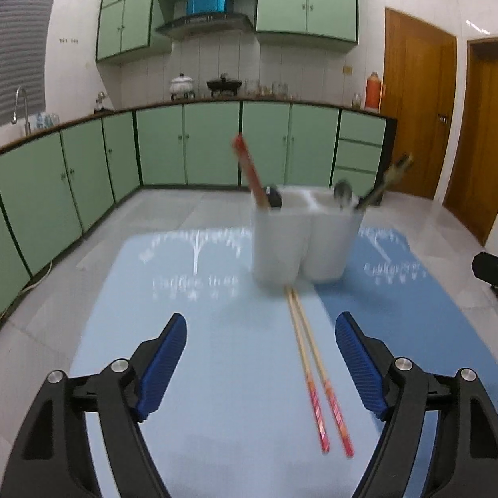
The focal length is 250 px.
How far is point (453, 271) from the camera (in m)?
1.223
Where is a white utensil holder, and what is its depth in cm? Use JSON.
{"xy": [308, 237], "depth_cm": 31.5}
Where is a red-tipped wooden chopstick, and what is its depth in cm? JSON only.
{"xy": [324, 437], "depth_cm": 17.3}
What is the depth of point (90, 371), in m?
0.208
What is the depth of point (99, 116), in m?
1.236
